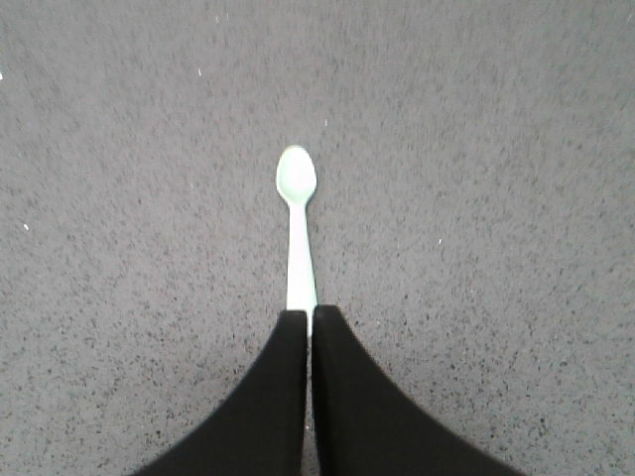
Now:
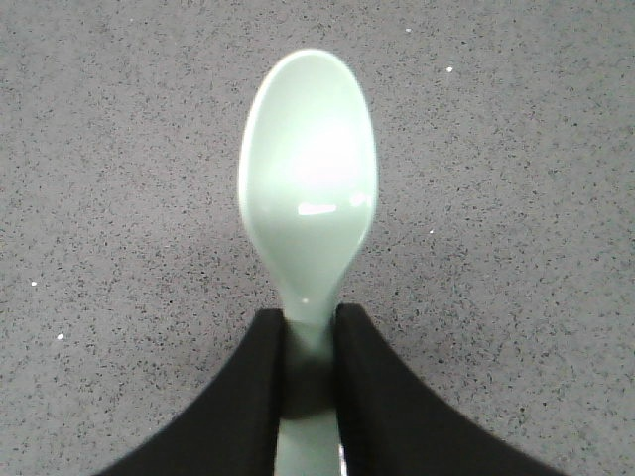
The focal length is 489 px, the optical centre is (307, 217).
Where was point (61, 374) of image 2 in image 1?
[56, 369]
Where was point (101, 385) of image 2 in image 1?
[97, 382]
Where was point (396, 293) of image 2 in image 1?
[405, 298]
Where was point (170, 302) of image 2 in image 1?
[175, 302]
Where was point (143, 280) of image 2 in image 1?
[150, 279]
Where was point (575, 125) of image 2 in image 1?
[579, 148]
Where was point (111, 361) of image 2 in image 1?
[110, 358]
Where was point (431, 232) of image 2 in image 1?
[440, 242]
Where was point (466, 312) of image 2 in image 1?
[478, 320]
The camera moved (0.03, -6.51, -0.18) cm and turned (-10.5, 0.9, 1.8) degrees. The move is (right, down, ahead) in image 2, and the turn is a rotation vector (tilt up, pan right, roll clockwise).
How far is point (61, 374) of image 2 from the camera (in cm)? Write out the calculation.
In image 1: (56, 369)
Lens distortion: small
With the camera's turn undone = (56, 369) rotated by (10.5, -0.9, -1.8) degrees = (60, 283)
Shift in y = 283 - 374 = -91 px
Pixels from centre = 283 - 217 = 66 px
Depth = (focal length * move down - pixels from centre * move ahead) / shift = (489 * (-6.51) - 66 * (-0.18)) / (-91) = (-3183.39 - (-11.88)) / (-91) = -3171.51 / (-91) = 34.9 cm
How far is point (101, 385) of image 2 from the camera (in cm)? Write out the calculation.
In image 1: (97, 382)
Lens distortion: small
With the camera's turn undone = (97, 382) rotated by (10.5, -0.9, -1.8) degrees = (101, 294)
Shift in y = 294 - 385 = -91 px
Pixels from centre = 294 - 217 = 77 px
Depth = (focal length * move down - pixels from centre * move ahead) / shift = (489 * (-6.51) - 77 * (-0.18)) / (-91) = (-3183.39 - (-13.86)) / (-91) = -3169.53 / (-91) = 34.8 cm
